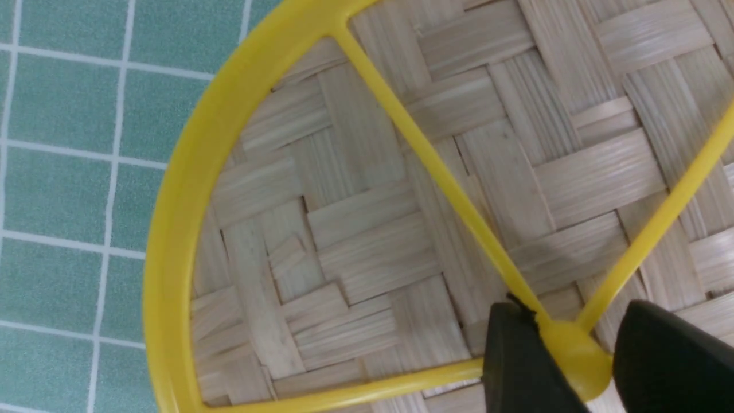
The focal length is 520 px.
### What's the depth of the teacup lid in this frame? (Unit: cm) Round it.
Not in view

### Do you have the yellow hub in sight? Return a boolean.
True

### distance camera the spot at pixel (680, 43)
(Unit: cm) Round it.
Around 13 cm

